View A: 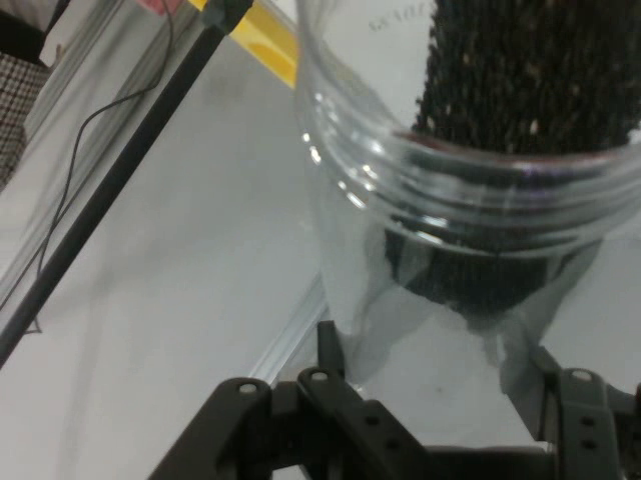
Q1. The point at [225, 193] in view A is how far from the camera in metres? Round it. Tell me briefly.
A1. Its depth is about 1.4 m.

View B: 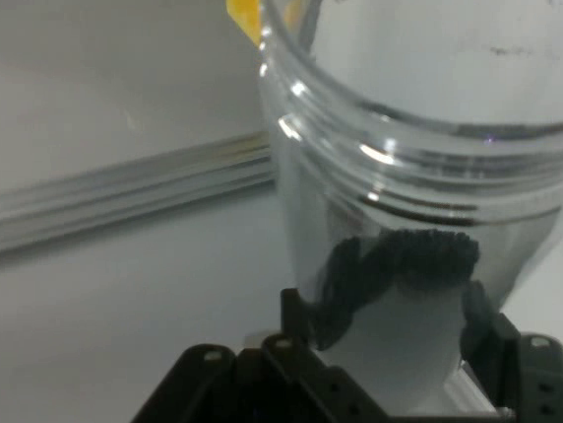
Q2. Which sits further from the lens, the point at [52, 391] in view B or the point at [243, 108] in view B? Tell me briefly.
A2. The point at [243, 108] in view B is farther.

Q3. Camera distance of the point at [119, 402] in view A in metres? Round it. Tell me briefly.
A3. I'd say 1.2 m.

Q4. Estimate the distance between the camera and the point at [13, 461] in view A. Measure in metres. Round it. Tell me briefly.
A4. The depth is 1.4 m.

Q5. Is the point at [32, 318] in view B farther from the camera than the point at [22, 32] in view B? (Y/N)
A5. N

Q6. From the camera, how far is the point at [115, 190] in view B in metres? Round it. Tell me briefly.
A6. About 0.8 m.

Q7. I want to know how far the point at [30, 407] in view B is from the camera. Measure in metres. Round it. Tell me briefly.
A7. 0.7 m or so.

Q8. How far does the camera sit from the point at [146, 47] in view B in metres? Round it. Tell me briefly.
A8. Somewhere near 1.2 m.

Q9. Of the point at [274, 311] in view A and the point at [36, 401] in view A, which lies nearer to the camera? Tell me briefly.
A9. The point at [274, 311] in view A, I think.

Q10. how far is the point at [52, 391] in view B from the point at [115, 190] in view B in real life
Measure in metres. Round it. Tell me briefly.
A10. 0.3 m

